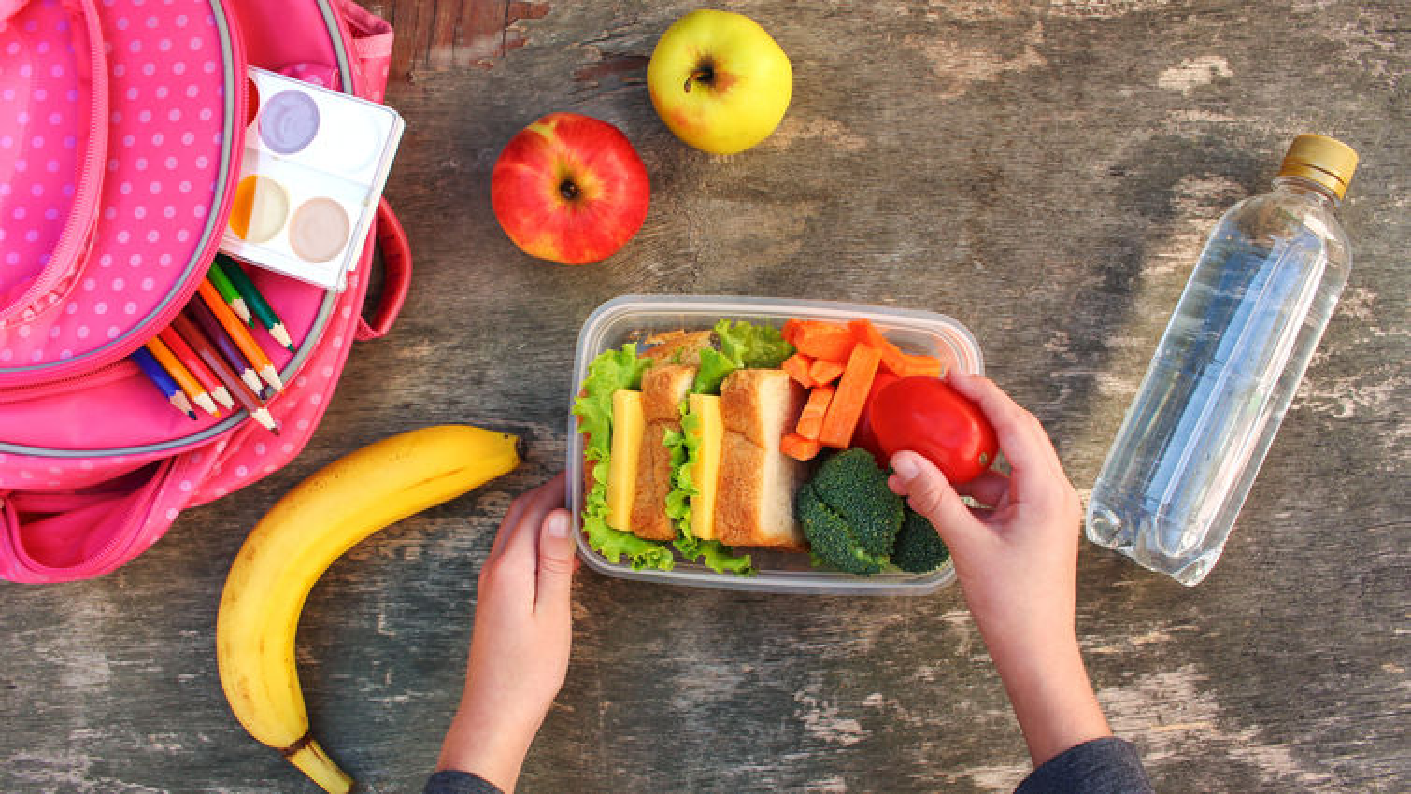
What's the plastic water bottle located at (1226,370)'s width?
[a] 148mm
[b] 17mm
[c] 35mm
[d] 72mm
d
Which one's further back, the watercolor paint set located at (309,178) or the plastic water bottle located at (1226,370)?
[a] the watercolor paint set
[b] the plastic water bottle
b
Looking at this picture, how long is the clear plastic lunch box located at (757,311)?
[a] 307mm
[b] 210mm
b
What width must the gripper clear to close on the watercolor paint set located at (309,178)?
[a] 39mm
[b] 18mm
[c] 81mm
[d] 169mm
c
